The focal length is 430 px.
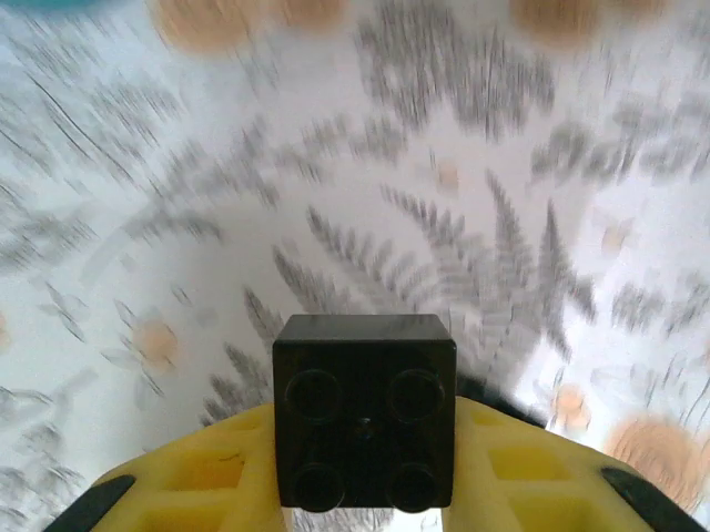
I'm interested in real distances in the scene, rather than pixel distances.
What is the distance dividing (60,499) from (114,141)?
0.412 ft

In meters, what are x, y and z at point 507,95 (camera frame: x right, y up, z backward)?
(0.062, 0.071, -0.178)

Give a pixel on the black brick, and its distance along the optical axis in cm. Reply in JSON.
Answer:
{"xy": [364, 388], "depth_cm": 7.5}

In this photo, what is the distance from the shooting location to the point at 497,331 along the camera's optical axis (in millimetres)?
166

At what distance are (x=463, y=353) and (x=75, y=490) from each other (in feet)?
0.466

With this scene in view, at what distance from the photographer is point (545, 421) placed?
0.163m

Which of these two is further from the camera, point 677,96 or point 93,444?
point 677,96

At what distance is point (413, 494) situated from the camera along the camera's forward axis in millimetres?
74

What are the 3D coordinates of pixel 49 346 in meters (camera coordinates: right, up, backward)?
(-0.107, -0.028, -0.148)

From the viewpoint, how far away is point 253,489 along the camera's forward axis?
6.1 cm

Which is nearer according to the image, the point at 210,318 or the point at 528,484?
the point at 528,484

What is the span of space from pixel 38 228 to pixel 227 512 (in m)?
0.143

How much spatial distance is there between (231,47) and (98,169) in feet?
0.226

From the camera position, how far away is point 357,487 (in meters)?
0.075

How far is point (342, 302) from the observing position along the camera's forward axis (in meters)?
0.161

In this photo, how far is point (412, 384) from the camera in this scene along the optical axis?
0.074 meters

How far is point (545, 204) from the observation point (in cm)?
17.4

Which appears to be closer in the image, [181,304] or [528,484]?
[528,484]
